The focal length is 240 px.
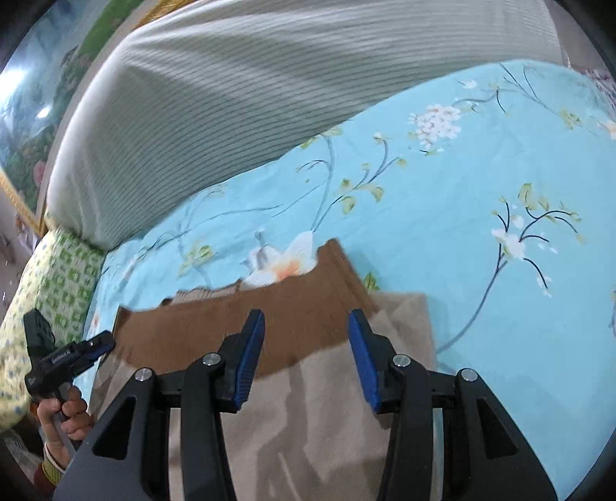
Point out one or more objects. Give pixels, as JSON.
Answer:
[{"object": "brown band", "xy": [192, 332]}]

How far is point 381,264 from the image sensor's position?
17.1 cm

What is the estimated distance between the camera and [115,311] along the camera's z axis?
347mm

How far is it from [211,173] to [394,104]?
0.311m

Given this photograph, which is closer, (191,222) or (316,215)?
(316,215)

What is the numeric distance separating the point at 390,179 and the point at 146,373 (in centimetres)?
22.9

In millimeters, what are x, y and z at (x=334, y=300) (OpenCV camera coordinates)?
(20, 31, 161)

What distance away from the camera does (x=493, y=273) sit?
0.120 metres

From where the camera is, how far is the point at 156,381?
0.065 m

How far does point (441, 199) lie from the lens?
16.8cm

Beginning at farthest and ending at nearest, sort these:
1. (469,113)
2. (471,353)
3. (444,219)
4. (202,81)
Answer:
(202,81), (469,113), (444,219), (471,353)

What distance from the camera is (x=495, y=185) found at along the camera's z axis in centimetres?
14.3

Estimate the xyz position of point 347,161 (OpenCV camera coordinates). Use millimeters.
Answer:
(47, -107, 249)

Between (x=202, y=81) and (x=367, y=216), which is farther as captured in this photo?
(x=202, y=81)

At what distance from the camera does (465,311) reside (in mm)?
120

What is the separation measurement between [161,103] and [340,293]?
0.381 meters

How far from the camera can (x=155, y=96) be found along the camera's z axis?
252 mm

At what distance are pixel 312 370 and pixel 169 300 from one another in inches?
9.03
